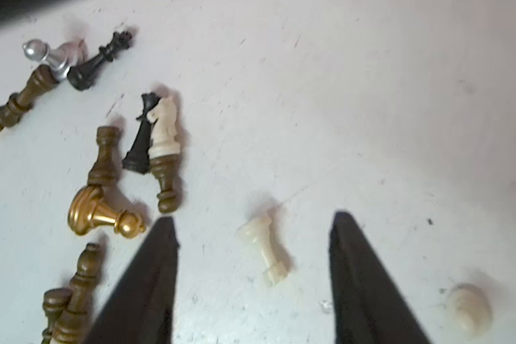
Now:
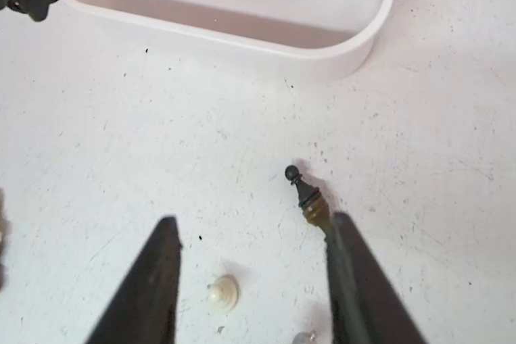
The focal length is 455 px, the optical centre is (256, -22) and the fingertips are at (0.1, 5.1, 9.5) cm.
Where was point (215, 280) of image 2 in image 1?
[453, 286]
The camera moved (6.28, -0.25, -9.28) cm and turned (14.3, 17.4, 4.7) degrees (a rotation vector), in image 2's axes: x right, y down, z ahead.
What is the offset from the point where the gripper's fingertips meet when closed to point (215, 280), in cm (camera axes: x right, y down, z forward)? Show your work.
Same point in image 1: (453, 286)
Lens distortion: small
With the camera's turn undone = (453, 286) rotated by (-14.3, -17.4, -4.7) degrees = (360, 428)
Shift in y = 428 − 280 = 148 px
Pixels from centre = 428 − (-22) = 450 px
Depth = (focal length × move down − pixels from centre × move ahead) / shift = (455 × (-0.25) − 450 × (-9.28)) / 148 = (-113.75 − (-4176)) / 148 = 4062.25 / 148 = 27.4 cm
Right of the camera ≈ -2.4 cm
Down from the camera ≈ 17.0 cm
Offset = (right, down, depth) − fingertips = (-2.4, 17.0, 27.4) − (0.1, 5.1, 9.5) = (-2.5, 11.9, 17.9) cm
Would closing now pinch that exact spot? no
